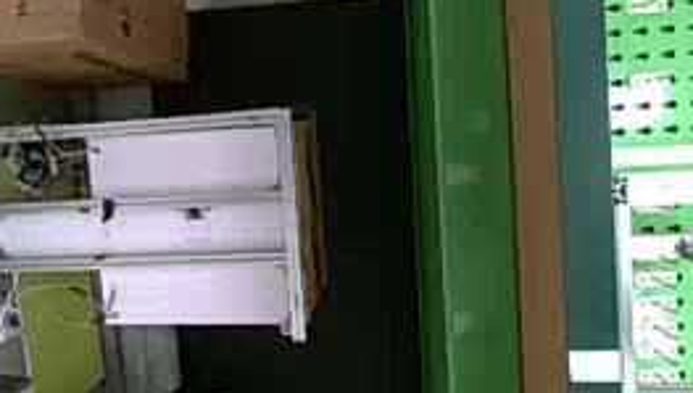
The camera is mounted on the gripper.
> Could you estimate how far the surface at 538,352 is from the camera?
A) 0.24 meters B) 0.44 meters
B)
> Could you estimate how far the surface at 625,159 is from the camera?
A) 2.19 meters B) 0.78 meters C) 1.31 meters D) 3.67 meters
B)
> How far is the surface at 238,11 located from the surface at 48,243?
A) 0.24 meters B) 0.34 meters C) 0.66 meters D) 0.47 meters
C)
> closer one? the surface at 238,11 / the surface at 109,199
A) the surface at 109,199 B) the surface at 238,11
A)
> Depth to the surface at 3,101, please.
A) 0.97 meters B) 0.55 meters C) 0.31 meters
A)
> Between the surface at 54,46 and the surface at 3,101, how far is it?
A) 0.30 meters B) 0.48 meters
A)
